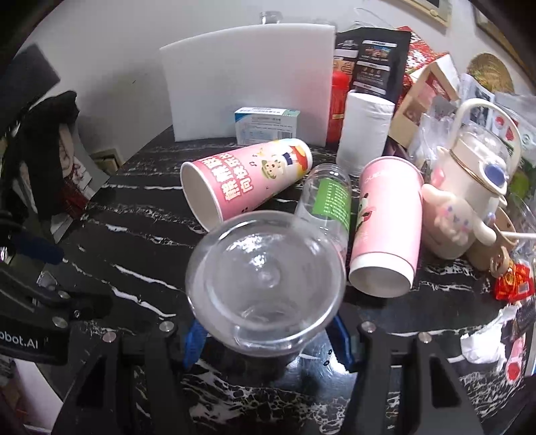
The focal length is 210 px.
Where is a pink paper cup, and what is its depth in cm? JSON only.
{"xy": [227, 184], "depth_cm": 18.9}
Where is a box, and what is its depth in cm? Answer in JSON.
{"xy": [255, 124], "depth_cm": 34.9}
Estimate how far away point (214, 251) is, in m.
0.078
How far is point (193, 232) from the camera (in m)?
0.244
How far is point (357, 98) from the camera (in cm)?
22.5
